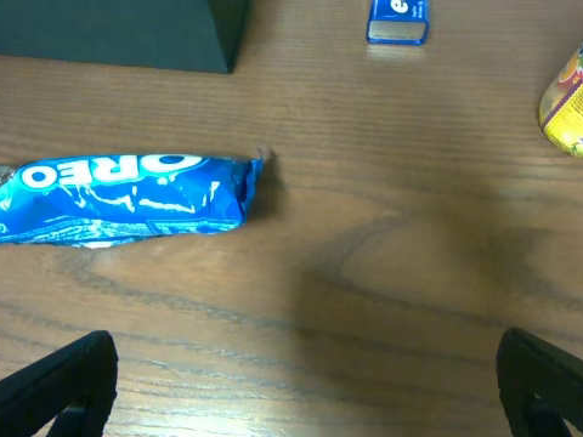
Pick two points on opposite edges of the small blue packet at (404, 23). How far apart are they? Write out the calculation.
Physical span ~ 3.8 cm
Edge pixels: (368, 23), (429, 23)
Span in the image = 429 - 368 = 61 px
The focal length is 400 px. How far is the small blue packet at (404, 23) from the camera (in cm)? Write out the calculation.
Distance from the camera = focal length * physical span / span in the image = 400 * 3.8 / 61 = 24.9 cm
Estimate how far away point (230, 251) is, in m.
0.22
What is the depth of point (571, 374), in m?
0.07
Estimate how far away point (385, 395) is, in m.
0.18
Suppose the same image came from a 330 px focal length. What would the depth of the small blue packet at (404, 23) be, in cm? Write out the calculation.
Distance from the camera = focal length * physical span / span in the image = 330 * 3.8 / 61 = 20.6 cm
